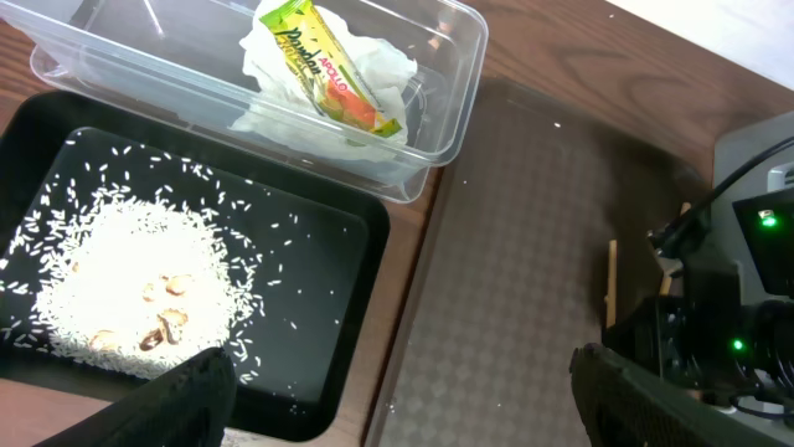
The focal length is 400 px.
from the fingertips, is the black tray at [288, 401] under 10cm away no
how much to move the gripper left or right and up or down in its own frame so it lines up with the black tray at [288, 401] left by 8.7cm, then down by 19.0cm
